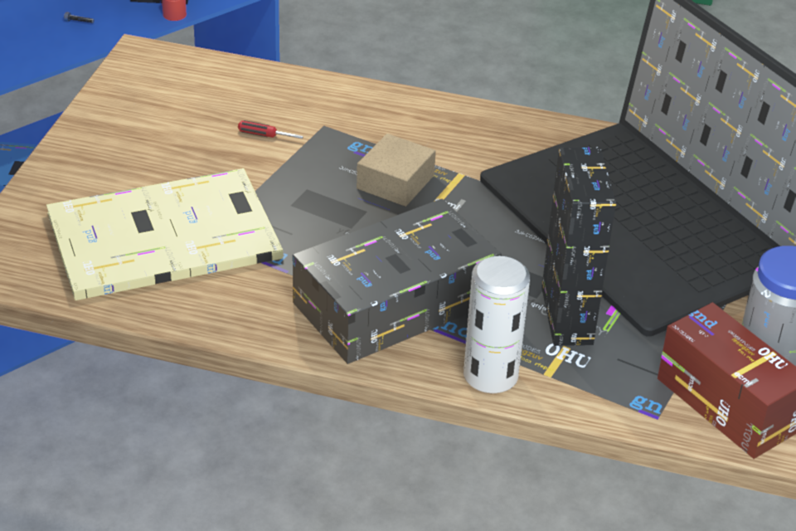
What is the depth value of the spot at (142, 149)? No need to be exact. 1.8 meters.
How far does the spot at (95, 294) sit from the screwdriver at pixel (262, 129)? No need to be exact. 0.3 meters.
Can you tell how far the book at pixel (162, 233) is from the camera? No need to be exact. 1.7 meters.
